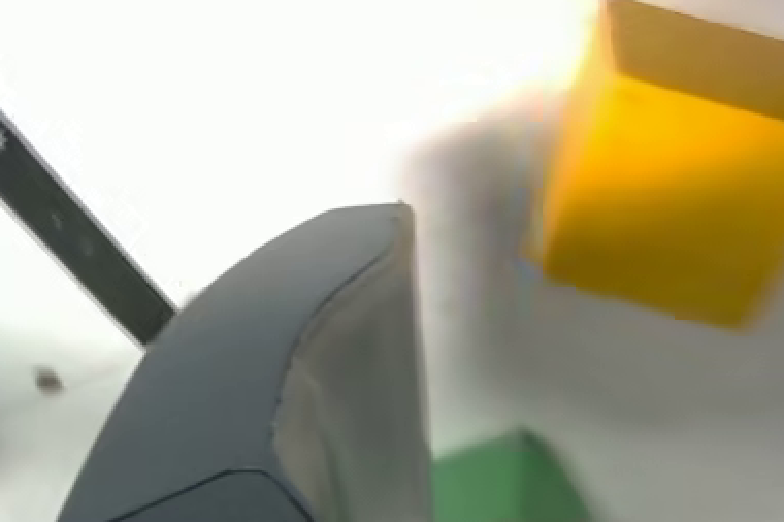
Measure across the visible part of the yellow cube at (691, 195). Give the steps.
True size: about 5.5 cm
Endpoints: (659, 310), (740, 29)
Size in pixels = sqrt((740 - 659)^2 + (310 - 29)^2) = 292 px
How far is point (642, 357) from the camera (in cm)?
20.2
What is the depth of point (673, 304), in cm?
14.3
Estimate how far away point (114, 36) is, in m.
0.173
